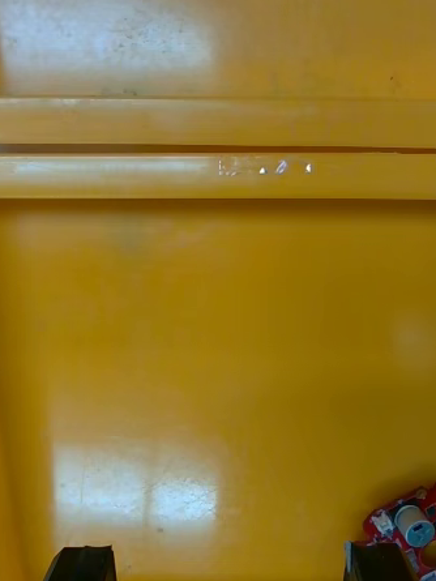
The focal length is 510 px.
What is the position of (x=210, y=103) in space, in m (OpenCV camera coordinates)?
(-0.002, -0.061, 0.171)

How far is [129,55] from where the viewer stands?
9.05 inches

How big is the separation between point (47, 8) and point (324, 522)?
0.29 metres

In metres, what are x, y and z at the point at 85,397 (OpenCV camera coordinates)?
(-0.070, 0.057, 0.273)

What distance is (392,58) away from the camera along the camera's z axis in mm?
224

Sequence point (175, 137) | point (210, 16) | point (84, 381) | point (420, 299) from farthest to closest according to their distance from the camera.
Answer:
point (84, 381) → point (420, 299) → point (210, 16) → point (175, 137)

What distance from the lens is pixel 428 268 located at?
0.807 feet

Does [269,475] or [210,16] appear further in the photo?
[269,475]

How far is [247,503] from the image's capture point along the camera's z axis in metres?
0.28

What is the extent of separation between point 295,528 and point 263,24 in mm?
261

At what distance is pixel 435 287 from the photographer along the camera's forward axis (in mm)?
248

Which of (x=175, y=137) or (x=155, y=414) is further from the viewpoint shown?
(x=155, y=414)

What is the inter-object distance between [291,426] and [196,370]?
6.0 centimetres

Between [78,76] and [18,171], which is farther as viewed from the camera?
[78,76]

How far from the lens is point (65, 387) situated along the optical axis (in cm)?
27.2

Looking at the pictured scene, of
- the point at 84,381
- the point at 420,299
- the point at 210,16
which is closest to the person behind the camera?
the point at 210,16

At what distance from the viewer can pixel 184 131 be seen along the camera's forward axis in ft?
0.57

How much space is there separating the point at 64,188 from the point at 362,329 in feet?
0.51

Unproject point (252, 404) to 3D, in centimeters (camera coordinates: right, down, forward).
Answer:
(1.8, 6.0, 26.9)

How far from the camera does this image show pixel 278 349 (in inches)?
10.24

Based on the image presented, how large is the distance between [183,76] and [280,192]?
0.291ft

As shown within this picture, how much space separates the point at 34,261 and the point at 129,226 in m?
0.05

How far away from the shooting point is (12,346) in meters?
0.27
